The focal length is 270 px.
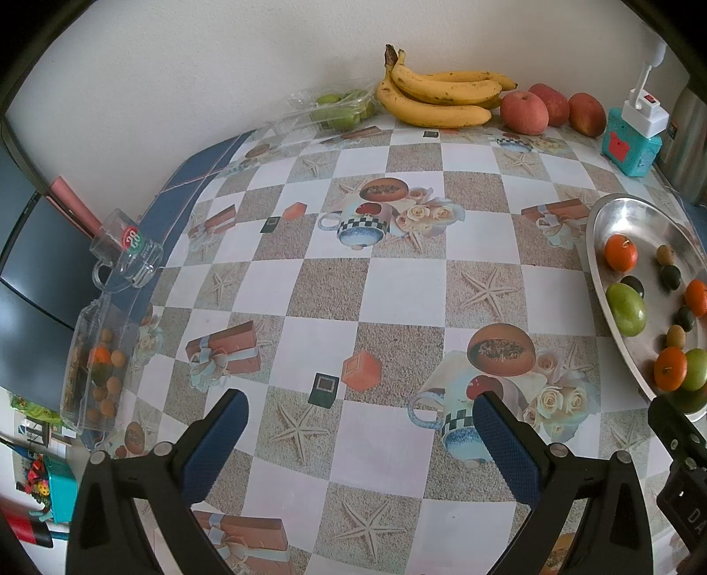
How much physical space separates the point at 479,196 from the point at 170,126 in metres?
0.764

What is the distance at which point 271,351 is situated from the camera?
0.225 metres

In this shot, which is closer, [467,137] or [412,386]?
[412,386]

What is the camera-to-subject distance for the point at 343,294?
0.758 ft

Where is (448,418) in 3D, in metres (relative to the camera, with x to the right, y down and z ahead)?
(0.061, 0.072, 0.167)

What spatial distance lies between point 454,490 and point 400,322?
0.430 ft

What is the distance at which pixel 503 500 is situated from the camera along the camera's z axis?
0.429 feet

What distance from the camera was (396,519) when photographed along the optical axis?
14.4cm

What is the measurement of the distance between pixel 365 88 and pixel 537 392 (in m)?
0.536

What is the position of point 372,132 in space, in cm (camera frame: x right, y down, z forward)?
(2.2, -26.4, 34.0)

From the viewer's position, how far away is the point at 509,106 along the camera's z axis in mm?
250

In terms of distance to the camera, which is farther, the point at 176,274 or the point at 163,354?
the point at 176,274

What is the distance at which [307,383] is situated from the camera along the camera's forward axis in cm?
20.5

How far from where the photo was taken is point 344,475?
0.547ft

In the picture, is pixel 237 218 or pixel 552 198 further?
pixel 237 218

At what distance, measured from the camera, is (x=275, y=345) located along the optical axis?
22.6cm

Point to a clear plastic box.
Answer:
[95, 358]

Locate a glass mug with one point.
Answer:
(126,252)

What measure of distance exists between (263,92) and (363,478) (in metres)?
0.658
